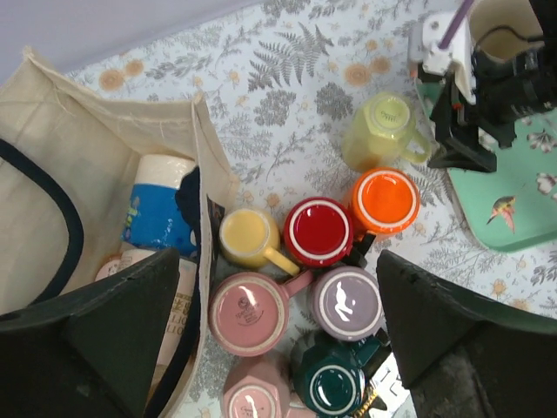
Would the pale yellow mug at column 379, row 135 be right of centre in a horizontally flipped copy of this image?
=> no
If you had to point to where the orange mug at column 381, row 202 isn't, would you point left or right of centre?
=> left
To centre the orange mug at column 381, row 202 in view, should the wrist camera pan right or left?
=> right
With columns numbered from the left edge, is the column shift that would bring the pale yellow mug at column 379, row 135 to the centre negative or positive?
=> negative
